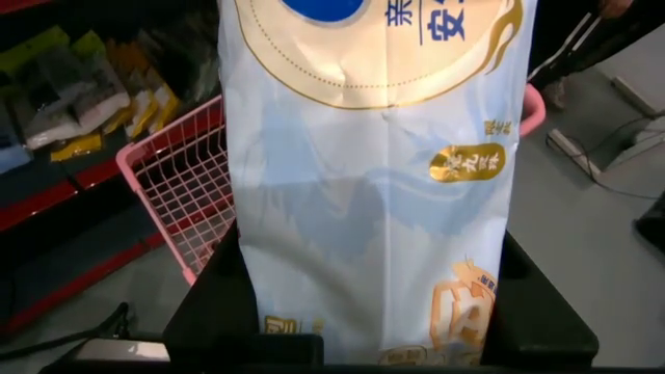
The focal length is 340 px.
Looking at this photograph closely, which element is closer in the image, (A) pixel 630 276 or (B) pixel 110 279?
(B) pixel 110 279

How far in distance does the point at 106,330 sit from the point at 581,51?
6.049ft

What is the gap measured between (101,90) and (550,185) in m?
1.698

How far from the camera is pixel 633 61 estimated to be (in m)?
1.841

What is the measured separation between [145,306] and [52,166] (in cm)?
58.7

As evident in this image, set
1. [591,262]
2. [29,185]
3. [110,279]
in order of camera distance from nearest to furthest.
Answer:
[29,185] → [110,279] → [591,262]

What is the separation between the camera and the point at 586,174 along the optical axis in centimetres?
157.9

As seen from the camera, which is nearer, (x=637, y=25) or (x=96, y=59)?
(x=96, y=59)

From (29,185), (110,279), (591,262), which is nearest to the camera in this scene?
(29,185)

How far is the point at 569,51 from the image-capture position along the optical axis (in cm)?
117.9

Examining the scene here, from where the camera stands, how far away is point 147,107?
76.3 cm

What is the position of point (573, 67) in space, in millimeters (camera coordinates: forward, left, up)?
(1334, -956, 484)

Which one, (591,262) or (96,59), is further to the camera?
(591,262)

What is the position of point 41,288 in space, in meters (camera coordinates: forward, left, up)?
(1.017, 0.857, -0.292)

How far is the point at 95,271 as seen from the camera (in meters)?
1.057

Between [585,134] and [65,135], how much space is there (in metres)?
2.046

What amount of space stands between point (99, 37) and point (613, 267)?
6.592 feet

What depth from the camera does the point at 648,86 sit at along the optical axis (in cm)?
180.2

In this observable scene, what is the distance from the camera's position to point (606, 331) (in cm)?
138.4

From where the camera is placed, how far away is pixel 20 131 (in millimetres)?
709

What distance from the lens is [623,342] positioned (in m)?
1.390

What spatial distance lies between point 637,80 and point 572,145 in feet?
2.117

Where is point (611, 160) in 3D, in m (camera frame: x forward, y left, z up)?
(1.630, -1.351, 0.142)
